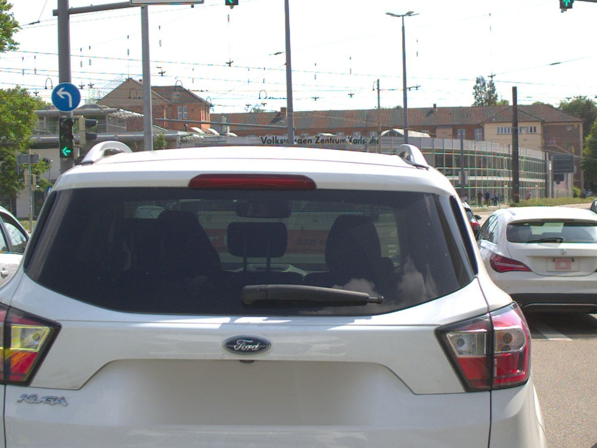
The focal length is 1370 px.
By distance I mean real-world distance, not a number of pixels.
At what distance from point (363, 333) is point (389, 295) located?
0.13 m

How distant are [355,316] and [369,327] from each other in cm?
5

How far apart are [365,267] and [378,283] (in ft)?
0.19

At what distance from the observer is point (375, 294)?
11.8 ft

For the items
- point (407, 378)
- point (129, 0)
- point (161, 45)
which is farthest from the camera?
point (161, 45)

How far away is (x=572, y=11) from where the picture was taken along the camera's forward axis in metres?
28.0

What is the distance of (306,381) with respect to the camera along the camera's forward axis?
357 cm

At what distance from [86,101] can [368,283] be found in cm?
2465

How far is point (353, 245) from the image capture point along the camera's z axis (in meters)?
3.62

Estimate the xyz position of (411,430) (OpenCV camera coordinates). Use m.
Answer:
(0.30, 0.54, 3.64)

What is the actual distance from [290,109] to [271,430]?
227ft

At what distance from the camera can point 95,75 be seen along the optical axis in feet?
91.0

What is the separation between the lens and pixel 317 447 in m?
3.56

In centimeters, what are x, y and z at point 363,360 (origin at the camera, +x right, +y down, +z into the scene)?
(17, 35, 357)

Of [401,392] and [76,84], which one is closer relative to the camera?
[401,392]

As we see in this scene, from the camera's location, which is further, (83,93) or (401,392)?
(83,93)

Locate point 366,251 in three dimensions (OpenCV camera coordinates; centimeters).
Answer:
(18, 7, 366)

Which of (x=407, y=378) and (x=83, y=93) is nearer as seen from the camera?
(x=407, y=378)

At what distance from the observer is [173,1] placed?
91.0ft

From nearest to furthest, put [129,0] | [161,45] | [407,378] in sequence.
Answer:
1. [407,378]
2. [129,0]
3. [161,45]

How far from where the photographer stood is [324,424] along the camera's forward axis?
144 inches

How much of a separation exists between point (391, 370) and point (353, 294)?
223mm

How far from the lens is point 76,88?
2770 centimetres
